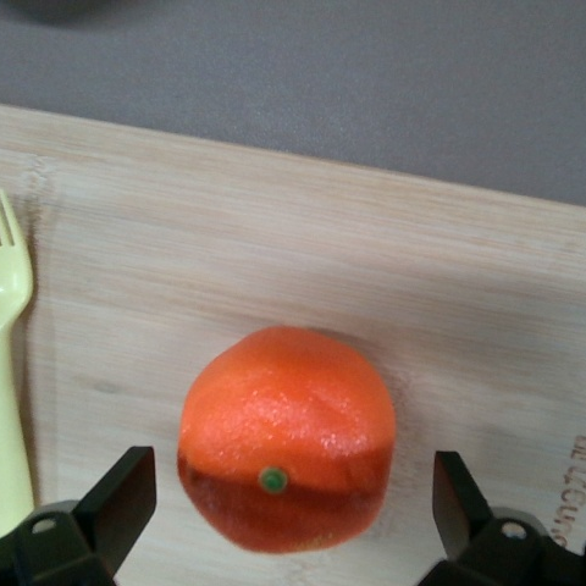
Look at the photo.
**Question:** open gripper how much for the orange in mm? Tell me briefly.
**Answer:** Best guess: 68 millimetres.

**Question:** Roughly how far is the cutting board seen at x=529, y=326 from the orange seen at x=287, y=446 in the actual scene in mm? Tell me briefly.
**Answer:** 102 millimetres or so.

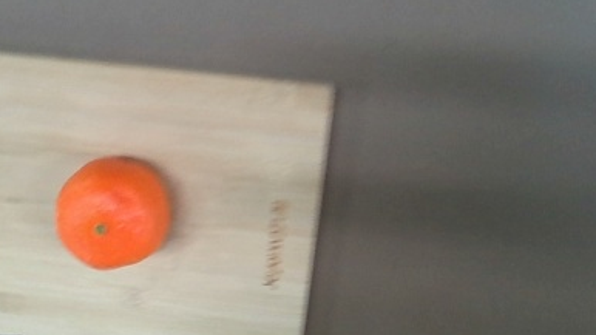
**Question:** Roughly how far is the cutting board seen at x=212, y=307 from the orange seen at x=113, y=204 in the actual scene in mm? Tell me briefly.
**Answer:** 127 millimetres or so.

